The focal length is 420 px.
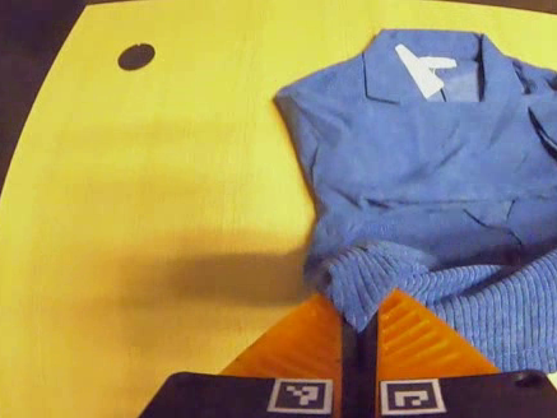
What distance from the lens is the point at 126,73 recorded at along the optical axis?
51.1 centimetres

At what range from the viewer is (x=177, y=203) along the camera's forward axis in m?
0.445

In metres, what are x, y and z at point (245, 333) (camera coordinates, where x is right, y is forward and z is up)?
(-0.037, 0.388, -0.140)

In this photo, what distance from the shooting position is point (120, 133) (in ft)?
1.576

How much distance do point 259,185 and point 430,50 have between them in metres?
0.322

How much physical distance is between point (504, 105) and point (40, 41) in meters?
0.746

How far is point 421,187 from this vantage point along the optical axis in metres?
0.409

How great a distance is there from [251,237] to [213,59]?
27.8 cm

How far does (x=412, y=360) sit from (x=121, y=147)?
1.506 ft

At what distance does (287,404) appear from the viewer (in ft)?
0.248

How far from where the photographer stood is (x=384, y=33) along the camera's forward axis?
0.502 meters

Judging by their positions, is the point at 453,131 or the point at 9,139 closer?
the point at 453,131

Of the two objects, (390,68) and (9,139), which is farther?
(9,139)

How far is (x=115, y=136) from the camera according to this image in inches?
18.85

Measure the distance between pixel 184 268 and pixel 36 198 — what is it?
224 millimetres

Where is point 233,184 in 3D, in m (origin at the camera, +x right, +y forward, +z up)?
(-0.050, 0.451, 0.030)

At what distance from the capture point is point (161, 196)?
44.9 cm

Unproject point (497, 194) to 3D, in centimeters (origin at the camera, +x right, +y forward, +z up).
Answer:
(24.0, 40.4, 1.2)

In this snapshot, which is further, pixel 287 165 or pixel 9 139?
pixel 9 139

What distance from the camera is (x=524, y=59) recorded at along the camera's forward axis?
0.500 m

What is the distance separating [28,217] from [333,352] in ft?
1.556
